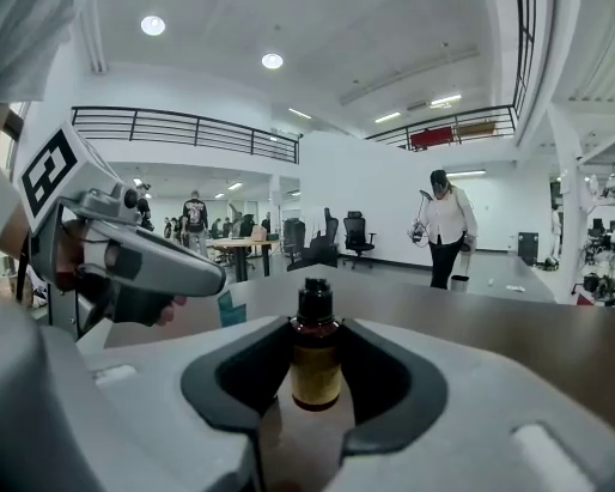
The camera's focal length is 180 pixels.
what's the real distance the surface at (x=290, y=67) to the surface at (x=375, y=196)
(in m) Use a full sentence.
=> The direct distance between the surface at (x=290, y=67) and the surface at (x=375, y=196) works out to 5.01m.
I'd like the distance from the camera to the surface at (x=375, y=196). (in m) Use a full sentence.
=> The depth at the surface at (x=375, y=196) is 3.57m.
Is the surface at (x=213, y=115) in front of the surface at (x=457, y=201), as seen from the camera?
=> No.
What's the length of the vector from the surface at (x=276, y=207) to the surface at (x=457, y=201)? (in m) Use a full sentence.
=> Between the surface at (x=276, y=207) and the surface at (x=457, y=201), the distance is 4.02m.
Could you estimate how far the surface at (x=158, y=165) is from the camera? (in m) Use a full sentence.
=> The distance between the camera and the surface at (x=158, y=165) comes out to 3.22m.
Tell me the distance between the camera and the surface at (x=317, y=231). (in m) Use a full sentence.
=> From where the picture was taken, the surface at (x=317, y=231) is about 2.32m away.
